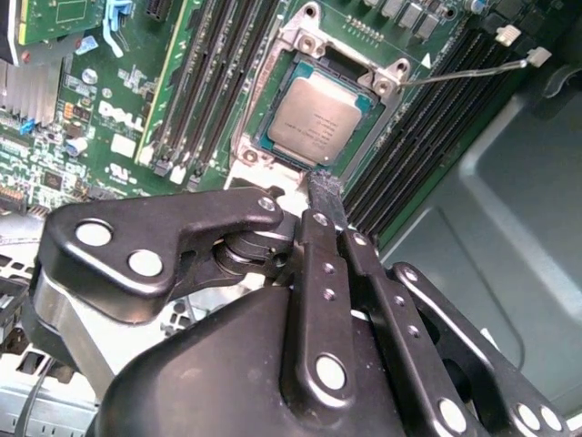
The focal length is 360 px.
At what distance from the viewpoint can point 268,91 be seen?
0.199 metres

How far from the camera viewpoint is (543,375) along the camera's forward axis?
0.129 meters

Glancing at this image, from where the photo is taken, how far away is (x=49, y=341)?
77 mm

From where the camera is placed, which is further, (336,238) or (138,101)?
(138,101)

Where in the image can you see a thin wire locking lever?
[468,72]

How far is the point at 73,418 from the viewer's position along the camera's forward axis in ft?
0.787

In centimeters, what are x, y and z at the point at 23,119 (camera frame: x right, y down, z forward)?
(-15.8, -5.7, 21.0)

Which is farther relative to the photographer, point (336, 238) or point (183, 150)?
point (183, 150)

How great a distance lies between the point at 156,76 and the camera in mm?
195

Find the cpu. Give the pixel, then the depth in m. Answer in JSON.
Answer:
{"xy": [318, 119], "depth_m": 0.199}

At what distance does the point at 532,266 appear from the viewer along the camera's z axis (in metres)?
0.151

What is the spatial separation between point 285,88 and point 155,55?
0.233 feet

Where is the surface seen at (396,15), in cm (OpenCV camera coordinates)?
(5.2, -9.8, 17.5)

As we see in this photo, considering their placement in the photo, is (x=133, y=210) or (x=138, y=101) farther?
(x=138, y=101)

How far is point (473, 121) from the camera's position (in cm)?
20.6

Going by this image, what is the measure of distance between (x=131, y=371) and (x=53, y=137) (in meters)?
0.213

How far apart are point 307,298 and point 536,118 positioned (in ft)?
0.581

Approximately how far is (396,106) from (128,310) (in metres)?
0.180

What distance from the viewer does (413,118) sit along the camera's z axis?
206 mm
